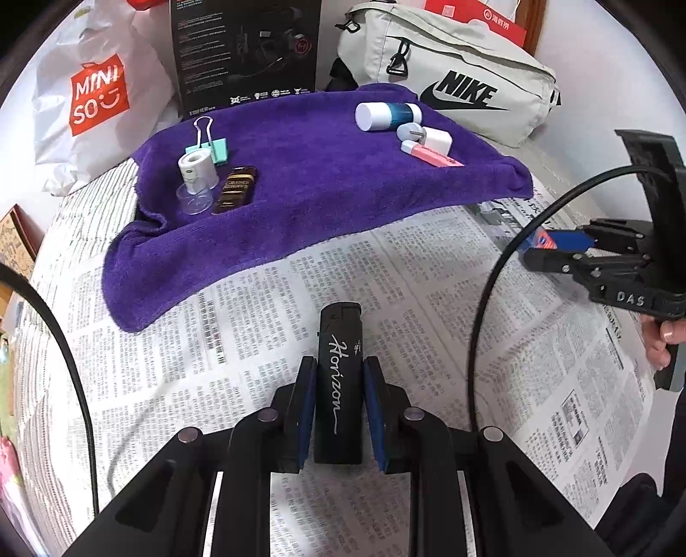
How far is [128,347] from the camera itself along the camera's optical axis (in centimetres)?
12.1

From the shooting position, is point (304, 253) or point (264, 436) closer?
point (264, 436)

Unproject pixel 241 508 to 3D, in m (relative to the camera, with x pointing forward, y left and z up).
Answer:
(0.042, 0.022, -0.048)

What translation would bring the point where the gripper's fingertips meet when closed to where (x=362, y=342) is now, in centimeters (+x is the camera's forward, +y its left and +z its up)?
(0.6, -1.3, 1.1)

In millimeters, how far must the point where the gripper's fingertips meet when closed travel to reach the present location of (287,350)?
27

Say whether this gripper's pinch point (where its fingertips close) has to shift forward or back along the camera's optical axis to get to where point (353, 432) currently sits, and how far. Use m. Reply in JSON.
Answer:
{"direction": "back", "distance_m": 0.030}

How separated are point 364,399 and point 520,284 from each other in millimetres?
148

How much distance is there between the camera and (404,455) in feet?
0.216

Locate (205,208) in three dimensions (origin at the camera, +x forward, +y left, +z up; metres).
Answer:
(0.176, 0.103, 0.069)

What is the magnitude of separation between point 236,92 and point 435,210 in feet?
1.098

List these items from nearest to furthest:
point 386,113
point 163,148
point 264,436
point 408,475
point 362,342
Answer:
point 264,436, point 408,475, point 362,342, point 163,148, point 386,113

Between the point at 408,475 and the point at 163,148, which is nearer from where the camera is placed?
the point at 408,475

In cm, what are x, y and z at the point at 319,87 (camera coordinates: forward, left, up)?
(37.8, 3.8, 39.5)

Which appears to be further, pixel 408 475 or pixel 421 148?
pixel 421 148

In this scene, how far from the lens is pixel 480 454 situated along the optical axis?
0.199 ft

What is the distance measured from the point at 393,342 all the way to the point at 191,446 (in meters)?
0.108

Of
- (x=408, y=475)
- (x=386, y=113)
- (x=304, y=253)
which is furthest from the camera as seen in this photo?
(x=386, y=113)

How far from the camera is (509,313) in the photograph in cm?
15.1

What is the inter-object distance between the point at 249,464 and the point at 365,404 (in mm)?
67

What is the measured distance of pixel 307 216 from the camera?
5.82 inches

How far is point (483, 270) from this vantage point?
0.170 metres

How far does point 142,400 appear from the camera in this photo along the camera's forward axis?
4.20 inches

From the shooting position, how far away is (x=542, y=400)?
0.386 ft

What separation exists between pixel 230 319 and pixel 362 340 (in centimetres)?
7.4

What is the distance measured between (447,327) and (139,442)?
18.7 centimetres

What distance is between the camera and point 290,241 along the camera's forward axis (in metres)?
0.155

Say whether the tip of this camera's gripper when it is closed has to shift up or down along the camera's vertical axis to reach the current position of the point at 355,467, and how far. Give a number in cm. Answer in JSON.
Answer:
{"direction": "down", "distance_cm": 4.1}
